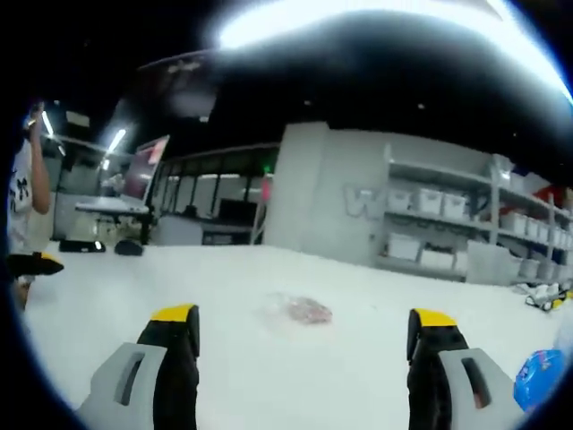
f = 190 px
* **3D distance between the spot at [407, 253] and the spot at [397, 202]:** 0.64 m
* **lens-to-spot at [405, 221] distance:** 2.41 m
* **distance camera to the spot at [411, 319]:** 0.09 m
* **viewer distance to the spot at [336, 281]:** 0.61 m
* **the spot at [229, 272] z distance from camera:** 0.50 m
* **camera-to-spot at [242, 228] distance:** 2.66 m
